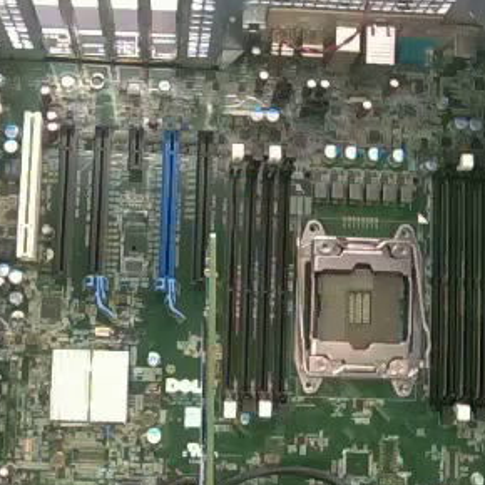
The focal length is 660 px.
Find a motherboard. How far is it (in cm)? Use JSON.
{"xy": [345, 179], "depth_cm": 40.0}
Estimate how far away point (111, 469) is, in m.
0.383
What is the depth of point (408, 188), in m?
0.400
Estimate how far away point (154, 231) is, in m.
0.393
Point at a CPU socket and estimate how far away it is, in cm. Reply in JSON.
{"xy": [363, 323], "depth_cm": 39.2}
